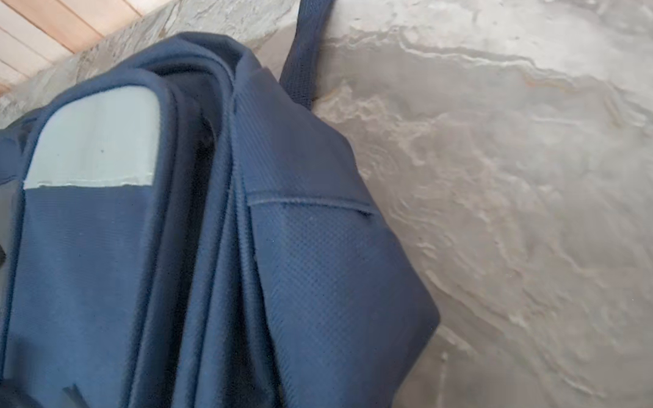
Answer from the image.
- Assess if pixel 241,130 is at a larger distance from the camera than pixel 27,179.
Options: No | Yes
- No
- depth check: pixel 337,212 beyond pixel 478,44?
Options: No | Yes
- No
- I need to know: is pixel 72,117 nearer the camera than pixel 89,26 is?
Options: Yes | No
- Yes
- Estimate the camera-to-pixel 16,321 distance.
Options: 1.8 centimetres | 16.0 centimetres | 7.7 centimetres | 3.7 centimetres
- 16.0 centimetres
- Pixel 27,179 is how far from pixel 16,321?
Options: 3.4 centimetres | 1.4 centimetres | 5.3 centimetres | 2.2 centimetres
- 5.3 centimetres
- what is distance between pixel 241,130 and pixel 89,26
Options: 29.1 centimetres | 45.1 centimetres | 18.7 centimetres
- 45.1 centimetres
